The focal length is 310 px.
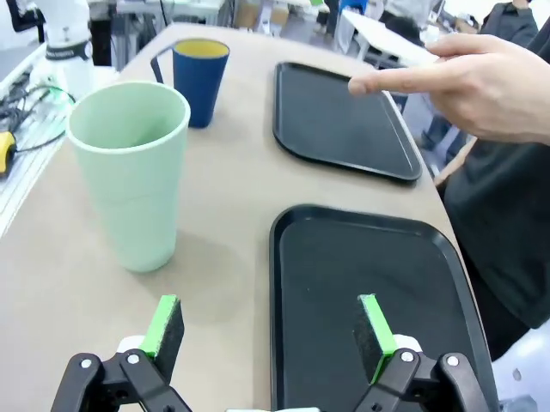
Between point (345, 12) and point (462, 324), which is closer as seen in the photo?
point (462, 324)

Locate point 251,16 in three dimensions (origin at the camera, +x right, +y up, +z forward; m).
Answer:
(-0.249, 1.959, 2.654)

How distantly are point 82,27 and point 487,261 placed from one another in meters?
0.94

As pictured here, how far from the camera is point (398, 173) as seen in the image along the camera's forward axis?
1.585ft

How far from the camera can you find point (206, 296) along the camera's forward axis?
0.29 metres

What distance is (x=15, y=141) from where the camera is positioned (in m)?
0.47

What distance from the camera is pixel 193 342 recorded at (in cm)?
25.7

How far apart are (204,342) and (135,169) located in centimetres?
16.9

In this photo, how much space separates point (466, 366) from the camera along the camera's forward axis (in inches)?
3.07

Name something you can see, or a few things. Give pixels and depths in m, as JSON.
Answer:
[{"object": "mug", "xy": [199, 79], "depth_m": 0.375}, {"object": "tumbler", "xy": [130, 172], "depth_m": 0.171}]

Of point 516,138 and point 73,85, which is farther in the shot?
point 73,85

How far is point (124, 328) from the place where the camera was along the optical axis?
24.8 centimetres

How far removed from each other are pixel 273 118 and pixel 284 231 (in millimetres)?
215

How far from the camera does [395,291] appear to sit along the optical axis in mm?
334

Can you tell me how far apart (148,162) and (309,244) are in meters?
0.22

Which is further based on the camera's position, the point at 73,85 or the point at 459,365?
the point at 73,85

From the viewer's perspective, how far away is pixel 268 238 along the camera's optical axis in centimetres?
33.0

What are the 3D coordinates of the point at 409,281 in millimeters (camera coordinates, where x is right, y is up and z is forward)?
(161, -82, 347)
